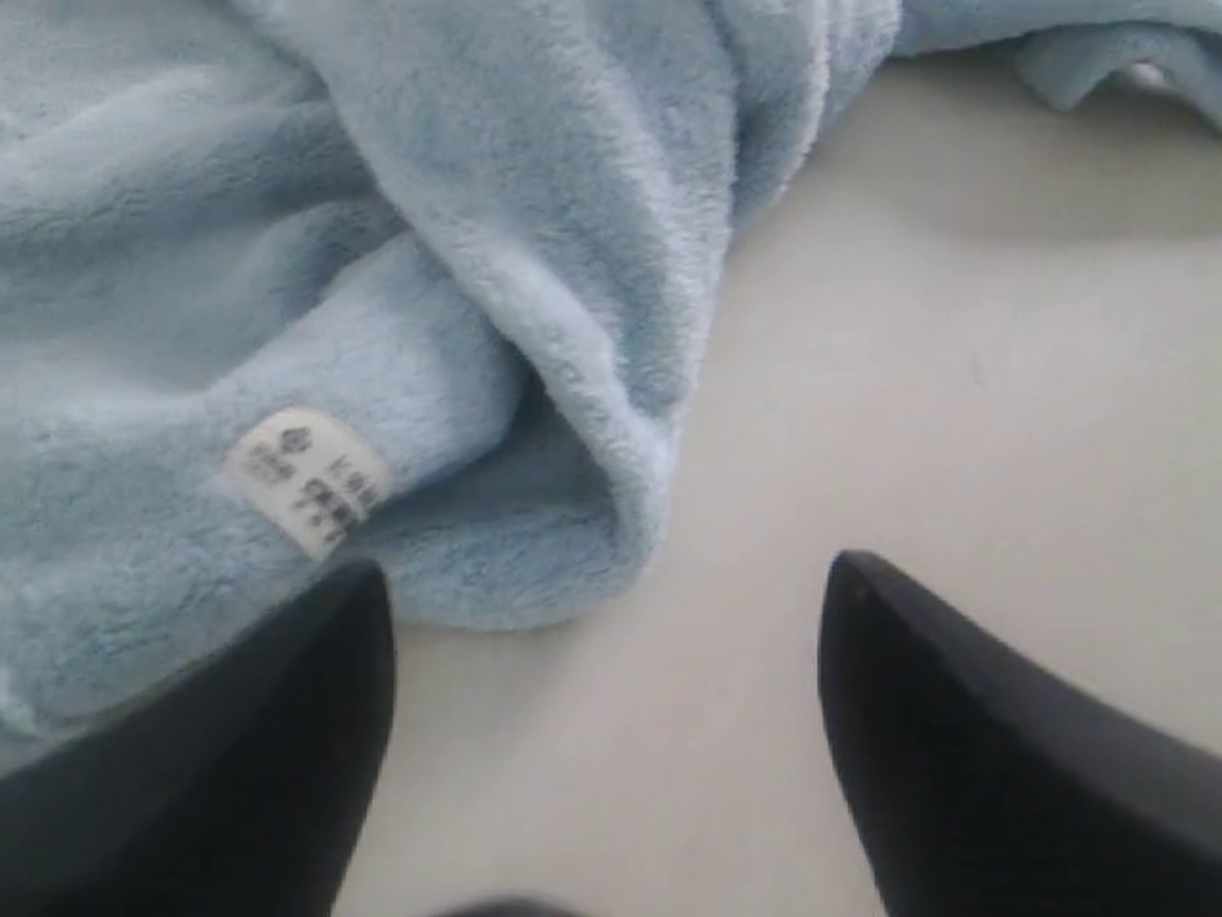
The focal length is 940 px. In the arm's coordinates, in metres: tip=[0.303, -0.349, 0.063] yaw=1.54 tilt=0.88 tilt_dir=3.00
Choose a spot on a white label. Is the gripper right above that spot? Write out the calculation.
White label: pixel (308, 472)
Going straight down, the gripper lands at: (559, 774)
Gap right in the picture ≈ -0.051 m
Gap up in the picture ≈ 0.046 m
Picture right, in the arm's axes = (cos(yaw), sin(yaw)) = (cos(1.54), sin(1.54)) = (0.031, 1.000)
Picture up, in the arm's axes = (-sin(yaw), cos(yaw)) = (-1.000, 0.031)
Move = gap right * picture right + gap up * picture up = -0.051 * (0.031, 1.000) + 0.046 * (-1.000, 0.031) = (-0.048, -0.050) m
Goal = tip + move = (0.303, -0.349) + (-0.048, -0.050) = (0.255, -0.399) m
Length of the move = sqrt((-0.048)^2 + (-0.050)^2) = 0.069 m
Lined up (within 0.02 m)? 0.069 >= 0.02, so no
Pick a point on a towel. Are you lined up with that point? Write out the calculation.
Towel: pixel (363, 268)
Going straight down, the gripper lands at: (559, 774)
Gap right in the picture ≈ -0.050 m
Gap up in the picture ≈ 0.105 m
Picture right, in the arm's axes = (cos(yaw), sin(yaw)) = (cos(1.54), sin(1.54)) = (0.031, 1.000)
Picture up, in the arm's axes = (-sin(yaw), cos(yaw)) = (-1.000, 0.031)
Move = gap right * picture right + gap up * picture up = -0.050 * (0.031, 1.000) + 0.105 * (-1.000, 0.031) = (-0.107, -0.047) m
Goal = tip + move = (0.303, -0.349) + (-0.107, -0.047) = (0.196, -0.396) m
Length of the move = sqrt((-0.107)^2 + (-0.047)^2) = 0.117 m
Lined up (within 0.02 m)? 0.117 >= 0.02, so no
